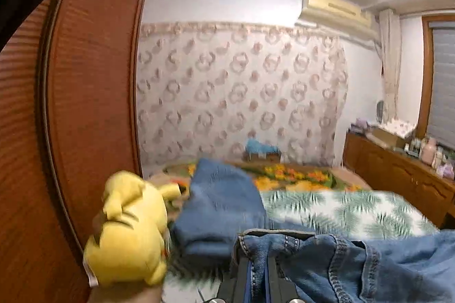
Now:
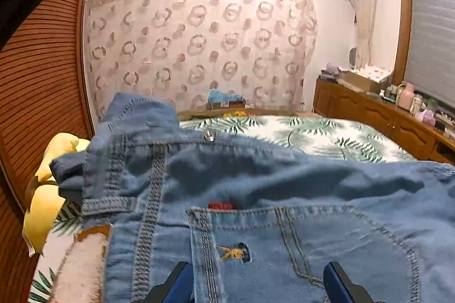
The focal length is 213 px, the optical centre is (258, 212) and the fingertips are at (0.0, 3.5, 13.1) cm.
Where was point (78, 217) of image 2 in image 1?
[195, 275]
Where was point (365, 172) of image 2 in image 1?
[401, 250]
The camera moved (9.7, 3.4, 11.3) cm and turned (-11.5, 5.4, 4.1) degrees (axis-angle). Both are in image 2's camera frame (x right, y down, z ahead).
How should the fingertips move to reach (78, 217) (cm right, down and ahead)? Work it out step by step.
Match in image 1: (195, 275)
Lens distortion: too large to triangulate
Estimated depth ~ 17.3 cm
Right of the camera ~ -20.1 cm
Down from the camera ~ 0.6 cm
From the fingertips = (right, down, depth) - fingertips = (-20.1, 0.6, 17.3) - (0.0, 3.5, 13.1) = (-20.1, -2.9, 4.2) cm
If I closed now, would that point be between the fingertips? no
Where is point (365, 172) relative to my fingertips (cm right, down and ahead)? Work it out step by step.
Match in image 1: (401, 250)
Lens distortion: too large to triangulate
Estimated depth ~ 20.1 cm
Right of the camera ~ 11.3 cm
Down from the camera ~ -4.3 cm
From the fingertips = (right, down, depth) - fingertips = (11.3, -4.3, 20.1) - (0.0, 3.5, 13.1) = (11.3, -7.8, 7.0) cm
If I closed now, would that point be between the fingertips? no
